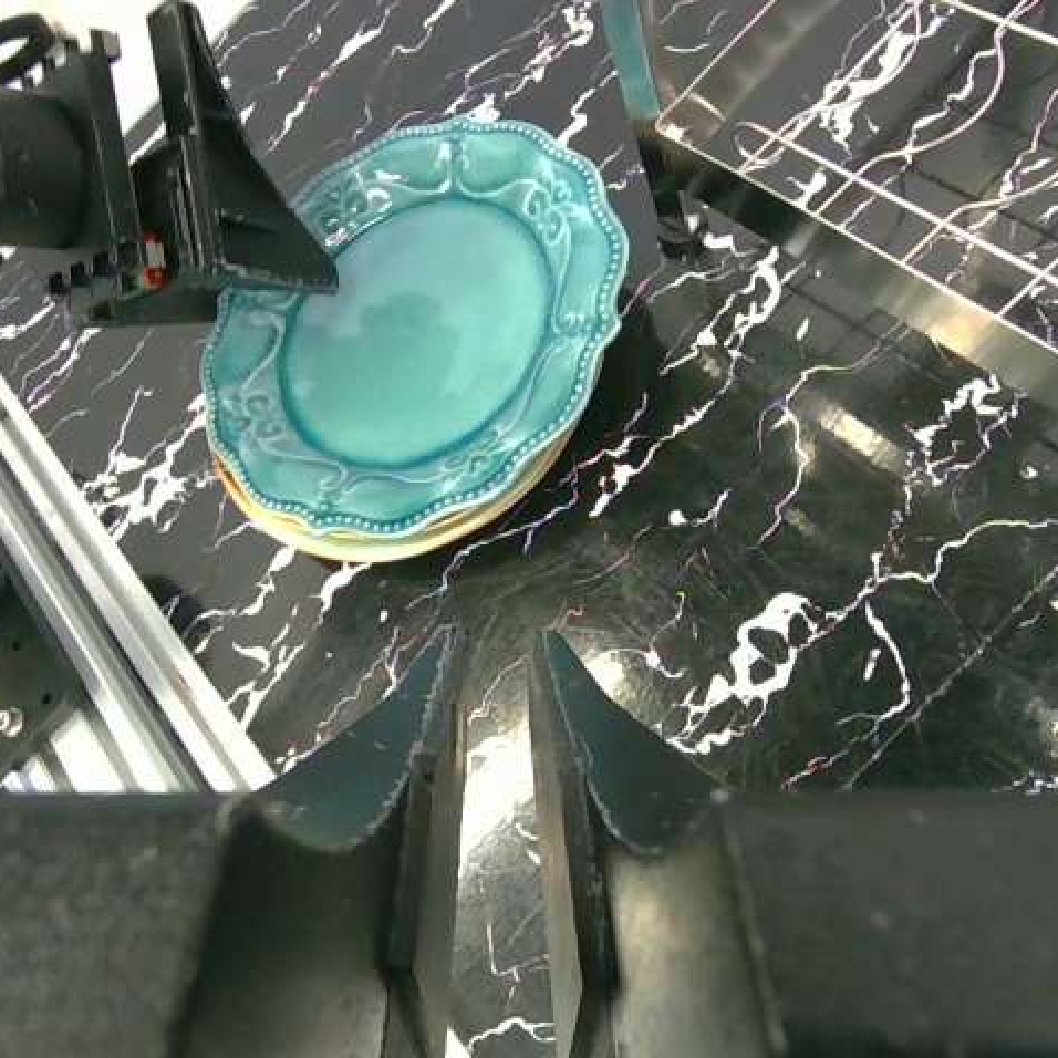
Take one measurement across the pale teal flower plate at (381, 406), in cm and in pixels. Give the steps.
Actual span ≈ 19.4 cm
Opposite edges: (283, 511), (559, 146)
Span in the image = √((559 - 283)² + (511 - 146)²) = 458 px
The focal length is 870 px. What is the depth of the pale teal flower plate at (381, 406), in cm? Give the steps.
Distance = focal length · actual span / span in the image = 870 · 19.4 / 458 = 36.9 cm
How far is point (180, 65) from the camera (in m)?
0.315
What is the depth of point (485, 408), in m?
0.361
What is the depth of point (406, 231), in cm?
40.8
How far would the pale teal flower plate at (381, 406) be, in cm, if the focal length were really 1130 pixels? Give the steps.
Distance = focal length · actual span / span in the image = 1130 · 19.4 / 458 = 47.9 cm
